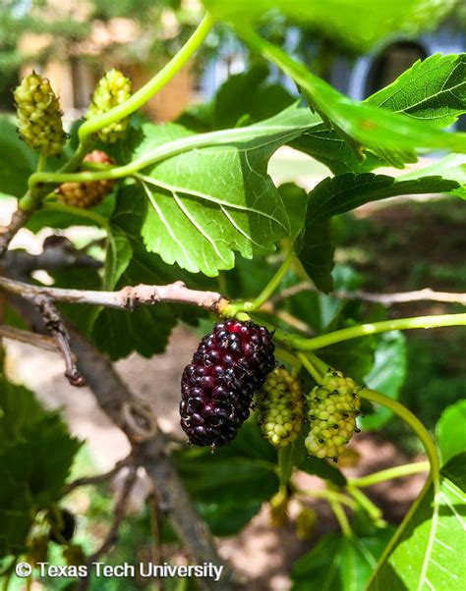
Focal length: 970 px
estimated 3D distance, the leaf stem near (x=151, y=83) to the unripe green mulberry near (x=332, y=414): 6.8 centimetres
the thin twig near (x=60, y=338) distance to camera: 19.3 centimetres
pixel (x=378, y=122) depth: 12.9 centimetres
real distance the thin twig near (x=60, y=338) to the serrated green leaf near (x=218, y=195): 4.2 centimetres
